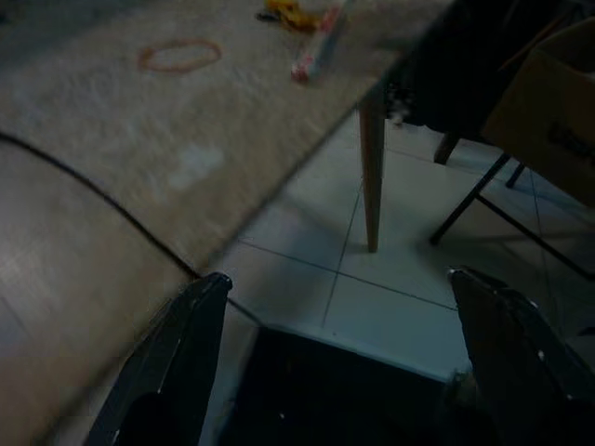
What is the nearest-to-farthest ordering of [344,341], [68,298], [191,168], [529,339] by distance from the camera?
[529,339], [68,298], [191,168], [344,341]

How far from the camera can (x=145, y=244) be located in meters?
0.141

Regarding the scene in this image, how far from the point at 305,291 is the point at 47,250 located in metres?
0.808

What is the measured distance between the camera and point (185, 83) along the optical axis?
0.208m

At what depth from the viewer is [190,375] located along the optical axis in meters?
0.076

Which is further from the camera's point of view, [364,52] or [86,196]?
[364,52]

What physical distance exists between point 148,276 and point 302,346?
2.459ft

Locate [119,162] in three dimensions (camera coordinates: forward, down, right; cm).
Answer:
(16.2, -2.5, -8.1)

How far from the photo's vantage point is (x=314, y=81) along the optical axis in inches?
9.02

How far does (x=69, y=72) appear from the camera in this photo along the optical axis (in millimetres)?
201

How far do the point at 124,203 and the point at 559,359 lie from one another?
14.6 cm

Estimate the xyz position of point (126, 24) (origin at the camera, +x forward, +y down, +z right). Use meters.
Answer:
(0.247, -0.131, -0.120)

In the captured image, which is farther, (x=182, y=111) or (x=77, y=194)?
(x=182, y=111)

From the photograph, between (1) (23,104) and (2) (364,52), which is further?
(2) (364,52)

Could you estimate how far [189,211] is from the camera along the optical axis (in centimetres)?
15.2

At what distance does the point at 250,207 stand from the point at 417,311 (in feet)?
2.785

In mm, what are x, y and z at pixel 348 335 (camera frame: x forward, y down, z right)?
(857, 266, 99)

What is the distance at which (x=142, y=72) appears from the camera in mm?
211

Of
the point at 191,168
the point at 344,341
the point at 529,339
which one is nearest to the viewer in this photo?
the point at 529,339

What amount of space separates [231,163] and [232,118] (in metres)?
0.034

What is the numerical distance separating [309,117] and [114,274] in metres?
0.126

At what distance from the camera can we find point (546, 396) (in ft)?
0.218

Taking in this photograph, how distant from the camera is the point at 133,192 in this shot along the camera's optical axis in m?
0.151
